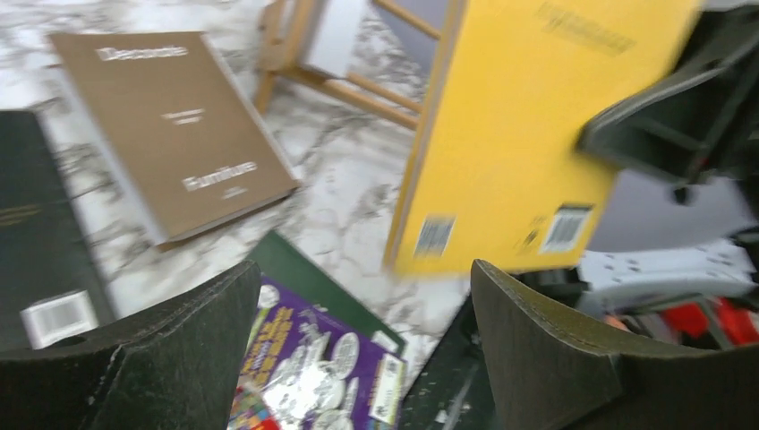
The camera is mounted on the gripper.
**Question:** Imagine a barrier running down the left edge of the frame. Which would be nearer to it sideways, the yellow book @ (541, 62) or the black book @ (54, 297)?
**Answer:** the black book

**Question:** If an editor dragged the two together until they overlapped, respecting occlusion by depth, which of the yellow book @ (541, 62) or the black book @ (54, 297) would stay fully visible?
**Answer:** the yellow book

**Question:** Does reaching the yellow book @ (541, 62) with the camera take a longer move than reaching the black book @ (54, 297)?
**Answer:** no

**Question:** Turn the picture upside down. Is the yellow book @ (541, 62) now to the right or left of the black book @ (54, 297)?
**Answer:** left

